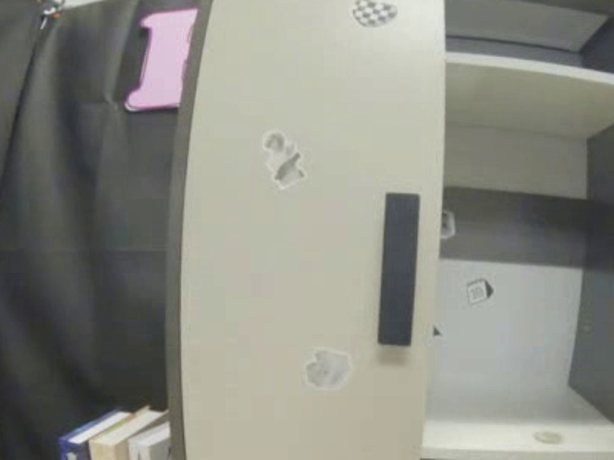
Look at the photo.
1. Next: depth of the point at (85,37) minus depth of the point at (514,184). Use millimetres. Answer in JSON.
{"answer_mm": 408}
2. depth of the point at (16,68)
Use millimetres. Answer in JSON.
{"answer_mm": 1074}
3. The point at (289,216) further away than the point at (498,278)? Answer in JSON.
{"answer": false}
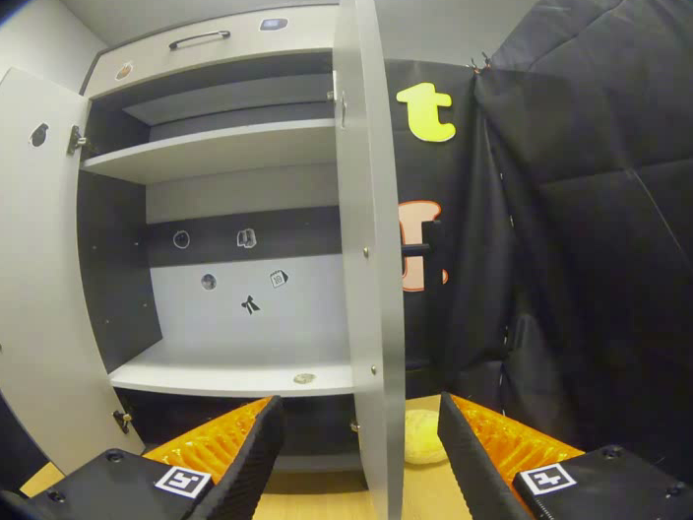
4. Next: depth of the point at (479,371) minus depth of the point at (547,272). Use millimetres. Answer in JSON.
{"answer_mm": 207}
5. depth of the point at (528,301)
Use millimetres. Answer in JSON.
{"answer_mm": 841}
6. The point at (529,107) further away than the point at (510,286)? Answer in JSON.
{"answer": false}
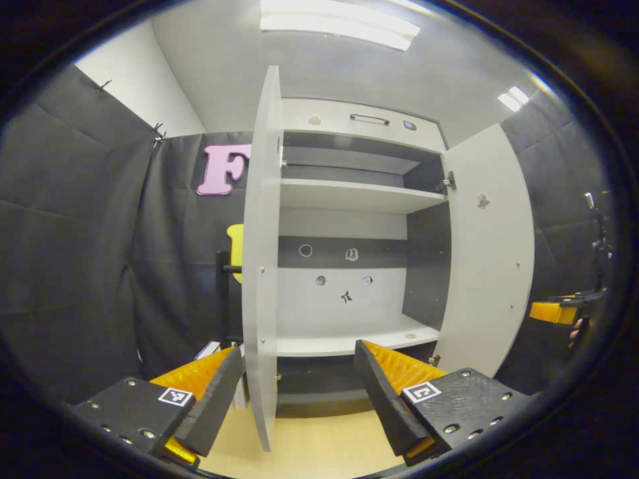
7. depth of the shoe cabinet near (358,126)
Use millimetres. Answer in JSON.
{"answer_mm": 511}
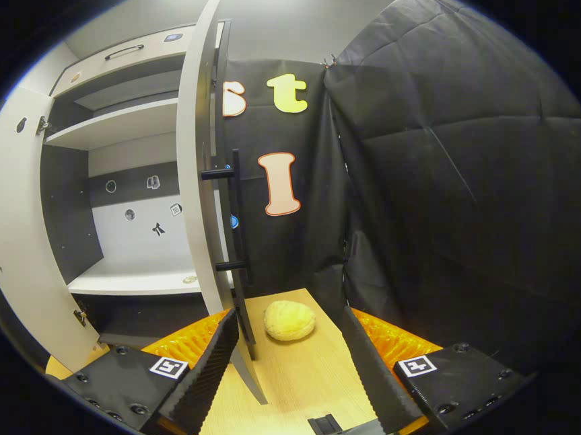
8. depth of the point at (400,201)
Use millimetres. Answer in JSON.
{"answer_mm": 598}
